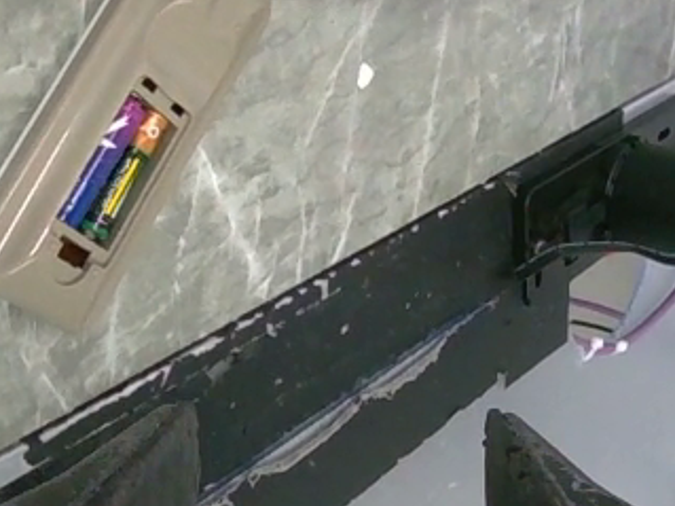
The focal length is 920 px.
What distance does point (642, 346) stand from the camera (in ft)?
2.09

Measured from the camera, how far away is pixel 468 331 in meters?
0.47

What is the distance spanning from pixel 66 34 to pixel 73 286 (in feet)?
0.25

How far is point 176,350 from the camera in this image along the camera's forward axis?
13.31 inches

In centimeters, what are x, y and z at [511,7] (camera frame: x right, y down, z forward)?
(8.4, -11.7, 44.3)

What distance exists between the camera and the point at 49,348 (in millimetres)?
300

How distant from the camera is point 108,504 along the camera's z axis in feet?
0.33

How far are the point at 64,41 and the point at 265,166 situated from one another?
0.303 ft

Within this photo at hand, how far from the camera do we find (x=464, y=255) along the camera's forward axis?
1.503ft

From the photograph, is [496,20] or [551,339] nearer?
[496,20]

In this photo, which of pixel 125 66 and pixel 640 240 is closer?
pixel 125 66

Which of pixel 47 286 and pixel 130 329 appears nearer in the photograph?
pixel 47 286

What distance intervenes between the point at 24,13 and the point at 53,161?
4.4cm

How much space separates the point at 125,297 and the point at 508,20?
236mm

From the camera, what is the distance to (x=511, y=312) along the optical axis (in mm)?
494

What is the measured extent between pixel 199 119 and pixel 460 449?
26.5cm

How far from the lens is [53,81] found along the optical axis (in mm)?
284

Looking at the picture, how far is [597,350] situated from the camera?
22.80 inches

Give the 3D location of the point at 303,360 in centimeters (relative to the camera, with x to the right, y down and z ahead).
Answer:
(-1.4, 4.6, 38.8)

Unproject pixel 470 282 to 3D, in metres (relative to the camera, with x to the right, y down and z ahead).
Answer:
(0.068, 0.016, 0.465)

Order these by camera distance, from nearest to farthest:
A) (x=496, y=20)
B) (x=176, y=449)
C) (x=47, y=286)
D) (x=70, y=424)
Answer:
(x=176, y=449), (x=47, y=286), (x=70, y=424), (x=496, y=20)

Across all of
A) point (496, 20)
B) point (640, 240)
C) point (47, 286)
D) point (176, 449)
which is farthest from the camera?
point (640, 240)

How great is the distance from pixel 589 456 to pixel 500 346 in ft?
0.57
